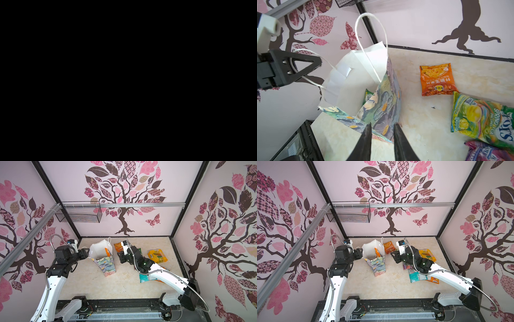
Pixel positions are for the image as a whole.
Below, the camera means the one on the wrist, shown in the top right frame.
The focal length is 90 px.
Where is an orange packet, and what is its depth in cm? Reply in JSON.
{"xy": [436, 79], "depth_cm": 39.9}
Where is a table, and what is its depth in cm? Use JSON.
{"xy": [423, 111], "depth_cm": 35.7}
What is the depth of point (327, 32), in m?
0.537
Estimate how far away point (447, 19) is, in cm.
41.8
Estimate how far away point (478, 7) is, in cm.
34.1
